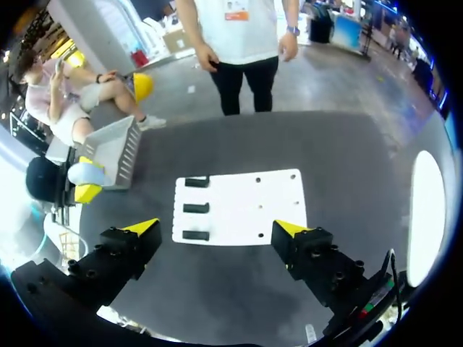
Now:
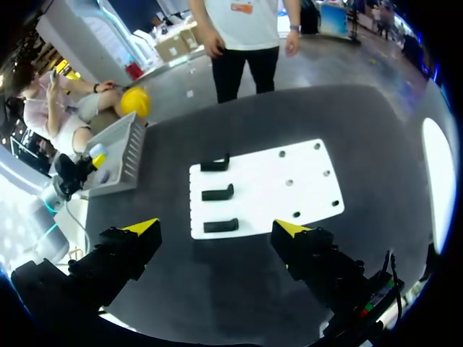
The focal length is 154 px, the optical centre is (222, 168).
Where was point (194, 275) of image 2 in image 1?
[172, 271]
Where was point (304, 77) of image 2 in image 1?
[307, 87]
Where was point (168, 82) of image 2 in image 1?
[171, 73]
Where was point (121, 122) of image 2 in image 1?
[120, 124]
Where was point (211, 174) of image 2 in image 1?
[193, 189]
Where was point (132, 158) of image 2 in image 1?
[127, 162]
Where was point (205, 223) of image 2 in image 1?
[184, 231]
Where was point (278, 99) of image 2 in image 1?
[268, 122]
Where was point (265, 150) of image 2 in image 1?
[244, 173]
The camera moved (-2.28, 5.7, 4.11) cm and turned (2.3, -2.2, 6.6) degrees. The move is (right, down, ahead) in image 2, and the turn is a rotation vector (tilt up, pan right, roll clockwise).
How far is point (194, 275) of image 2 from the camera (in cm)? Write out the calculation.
Match in image 1: (172, 271)
Lens distortion: too large to triangulate
Depth: about 24.2 cm
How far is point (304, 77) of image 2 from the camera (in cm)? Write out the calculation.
Match in image 1: (307, 87)
Lens distortion: too large to triangulate
Depth: about 128.3 cm
